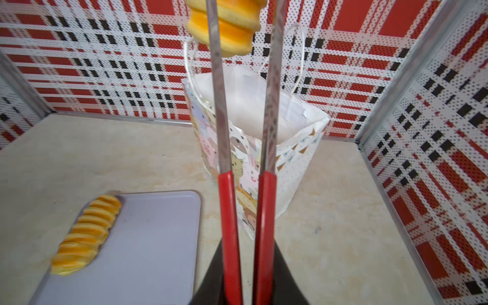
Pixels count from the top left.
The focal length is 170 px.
Operator: What's the fingertip-to-target distance if the target is the tray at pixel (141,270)? [cm] Roughly is fine.
Robot: Roughly 36 cm.
